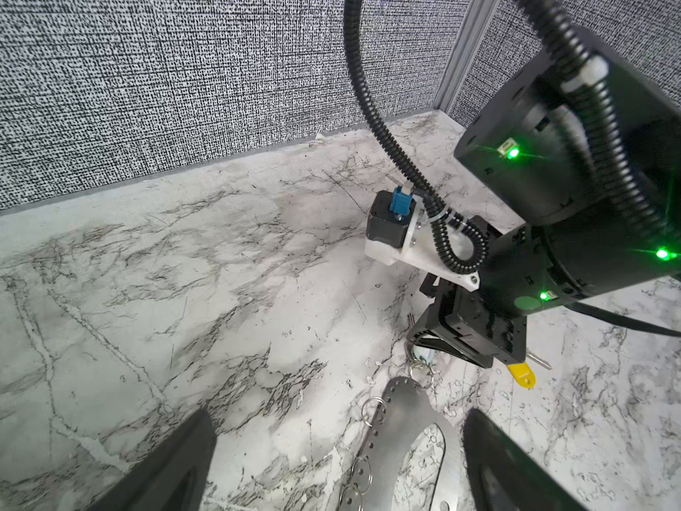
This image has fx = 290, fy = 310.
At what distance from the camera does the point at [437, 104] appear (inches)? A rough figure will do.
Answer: 29
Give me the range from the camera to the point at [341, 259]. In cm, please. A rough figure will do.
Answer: 36
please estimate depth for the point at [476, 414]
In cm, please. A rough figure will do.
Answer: 9
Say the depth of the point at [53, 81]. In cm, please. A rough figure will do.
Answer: 30
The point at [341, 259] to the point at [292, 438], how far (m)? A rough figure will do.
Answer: 0.19
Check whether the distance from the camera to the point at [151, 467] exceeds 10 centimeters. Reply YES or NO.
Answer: NO
